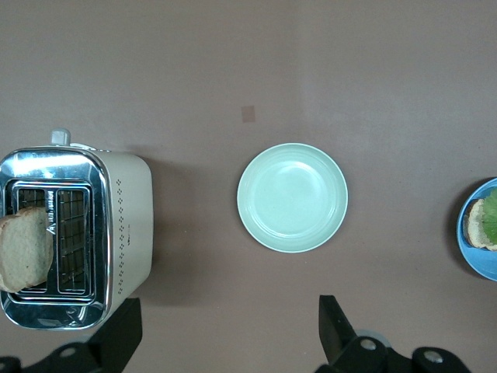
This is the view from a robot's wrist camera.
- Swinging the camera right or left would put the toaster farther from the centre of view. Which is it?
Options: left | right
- right
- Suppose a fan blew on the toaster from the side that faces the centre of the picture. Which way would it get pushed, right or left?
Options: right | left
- left
